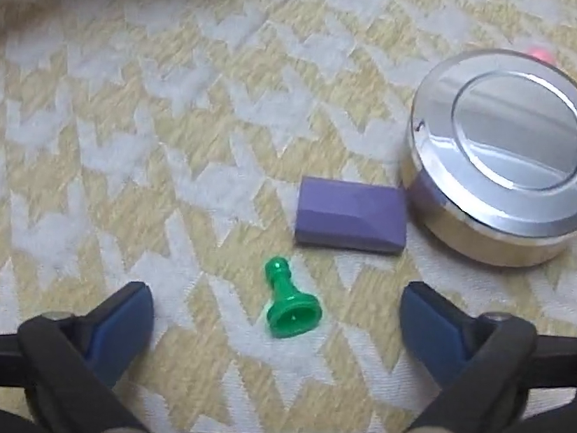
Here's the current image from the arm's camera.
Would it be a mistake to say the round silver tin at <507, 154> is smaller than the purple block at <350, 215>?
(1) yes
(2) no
1
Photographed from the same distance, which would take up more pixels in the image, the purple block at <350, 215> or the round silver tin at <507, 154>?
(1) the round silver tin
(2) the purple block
1
